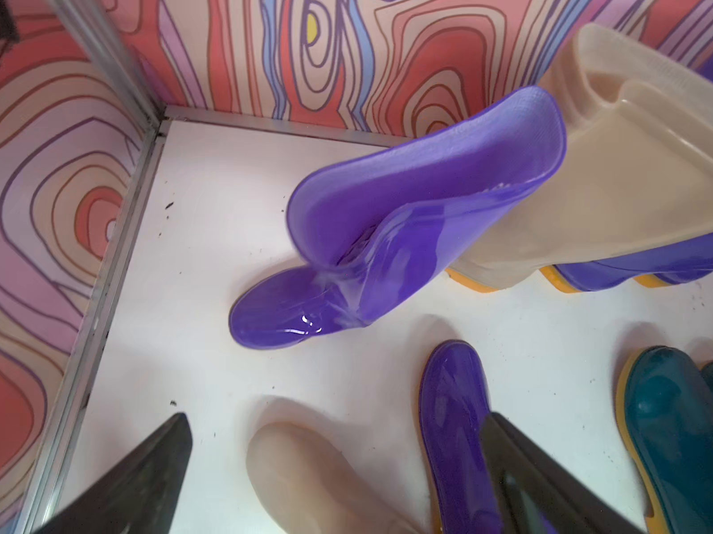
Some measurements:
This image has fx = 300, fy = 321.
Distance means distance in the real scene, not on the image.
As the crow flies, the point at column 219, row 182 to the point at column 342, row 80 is 224 mm.
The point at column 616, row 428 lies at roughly 405 mm from the camera.
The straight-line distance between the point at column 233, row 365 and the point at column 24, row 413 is 248 mm.
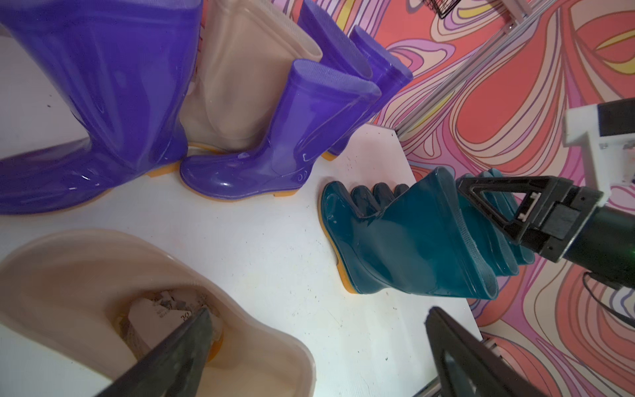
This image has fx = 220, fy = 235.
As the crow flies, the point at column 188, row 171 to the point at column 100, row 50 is 205 mm.
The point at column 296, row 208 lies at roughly 511 mm from the camera.
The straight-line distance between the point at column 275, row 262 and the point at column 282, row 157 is 192 mm.
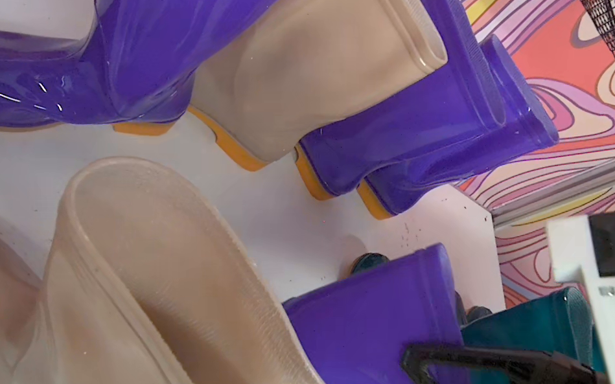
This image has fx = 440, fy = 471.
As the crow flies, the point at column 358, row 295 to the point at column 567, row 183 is 810 mm.
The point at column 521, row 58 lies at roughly 705 mm from the camera.
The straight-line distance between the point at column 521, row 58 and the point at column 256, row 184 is 475 mm.
